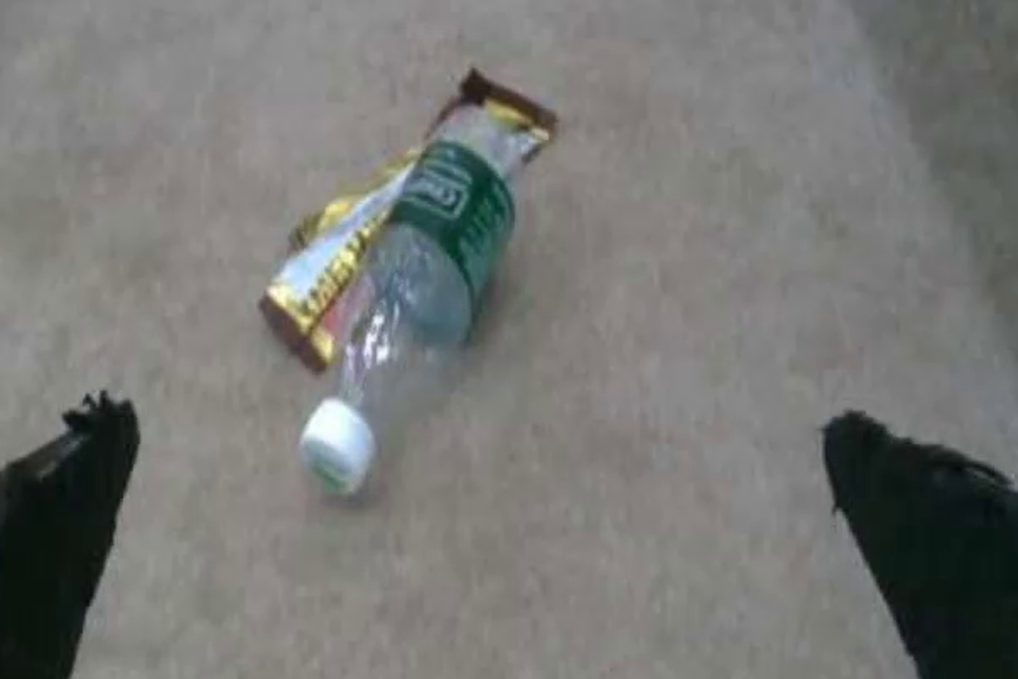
Question: How wide is the bottle, so I know how far to open the claw?
[A] 5.6 cm [B] 3.1 cm
Answer: [A] 5.6 cm

Question: Depth to the bottle, please.
[A] 39.9 cm [B] 74.3 cm [C] 21.4 cm
Answer: [A] 39.9 cm

Question: Depth reading at the wrapper?
[A] 22.0 cm [B] 46.1 cm
Answer: [B] 46.1 cm

